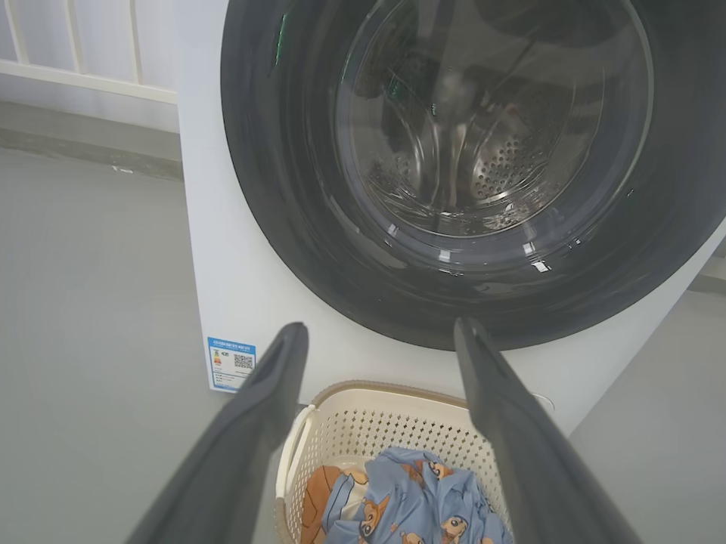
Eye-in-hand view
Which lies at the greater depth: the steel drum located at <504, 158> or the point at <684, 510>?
the point at <684, 510>
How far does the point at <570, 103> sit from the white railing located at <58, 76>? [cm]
135.4 cm
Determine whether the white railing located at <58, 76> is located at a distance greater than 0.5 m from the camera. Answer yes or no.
yes
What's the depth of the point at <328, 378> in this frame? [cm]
54.1 cm
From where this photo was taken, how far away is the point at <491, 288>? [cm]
41.0 cm
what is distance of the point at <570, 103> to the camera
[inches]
13.0 in
